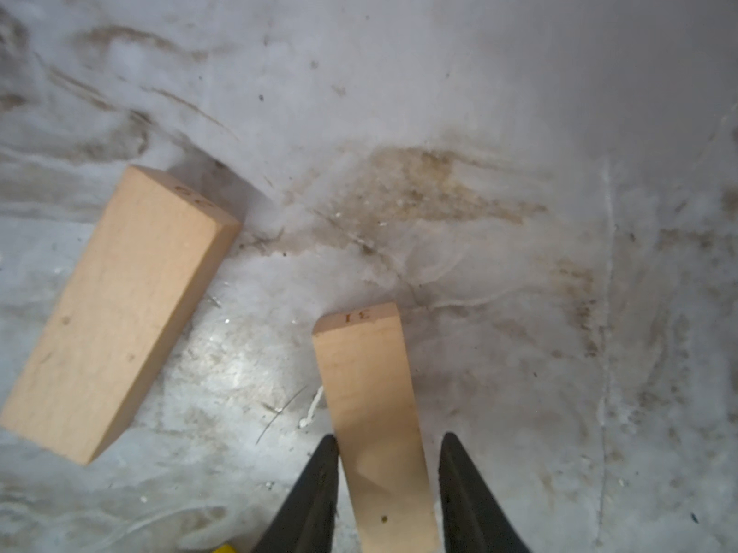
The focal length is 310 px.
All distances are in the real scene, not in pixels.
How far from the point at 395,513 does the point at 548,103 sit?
125 millimetres

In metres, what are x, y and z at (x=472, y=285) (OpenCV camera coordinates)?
(0.034, 0.003, 0.099)

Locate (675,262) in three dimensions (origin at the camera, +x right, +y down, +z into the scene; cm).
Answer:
(10.4, -0.4, 9.8)

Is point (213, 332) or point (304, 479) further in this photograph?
point (213, 332)

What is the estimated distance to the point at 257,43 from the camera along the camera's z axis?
8.6 centimetres

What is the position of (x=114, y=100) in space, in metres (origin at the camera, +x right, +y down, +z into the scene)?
(-0.068, -0.044, 0.089)

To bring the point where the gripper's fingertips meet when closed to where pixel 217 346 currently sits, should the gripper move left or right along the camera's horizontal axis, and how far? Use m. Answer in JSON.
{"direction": "left", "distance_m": 0.052}

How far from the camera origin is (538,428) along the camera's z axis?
10.8 cm

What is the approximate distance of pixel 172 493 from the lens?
109mm

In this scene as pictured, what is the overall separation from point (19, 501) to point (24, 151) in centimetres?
10.4

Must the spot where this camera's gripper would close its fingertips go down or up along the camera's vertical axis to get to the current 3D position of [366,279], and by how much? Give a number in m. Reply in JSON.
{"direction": "up", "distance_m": 0.050}

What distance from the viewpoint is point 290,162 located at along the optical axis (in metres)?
0.092

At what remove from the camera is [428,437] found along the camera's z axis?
4.25 inches

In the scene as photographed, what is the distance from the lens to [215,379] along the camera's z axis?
102 mm

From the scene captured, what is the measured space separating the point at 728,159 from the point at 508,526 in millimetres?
124

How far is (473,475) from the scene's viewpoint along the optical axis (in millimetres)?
74

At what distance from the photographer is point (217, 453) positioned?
4.21 inches

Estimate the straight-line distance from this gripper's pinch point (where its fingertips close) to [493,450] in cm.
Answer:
4.3

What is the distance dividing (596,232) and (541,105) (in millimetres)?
42

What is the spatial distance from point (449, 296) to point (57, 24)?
12.5 centimetres

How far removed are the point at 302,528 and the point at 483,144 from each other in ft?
0.329

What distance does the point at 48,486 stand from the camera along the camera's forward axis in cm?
10.8

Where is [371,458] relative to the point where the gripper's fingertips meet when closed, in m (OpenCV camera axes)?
(-0.004, 0.000, -0.002)

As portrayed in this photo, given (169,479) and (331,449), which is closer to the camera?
(331,449)
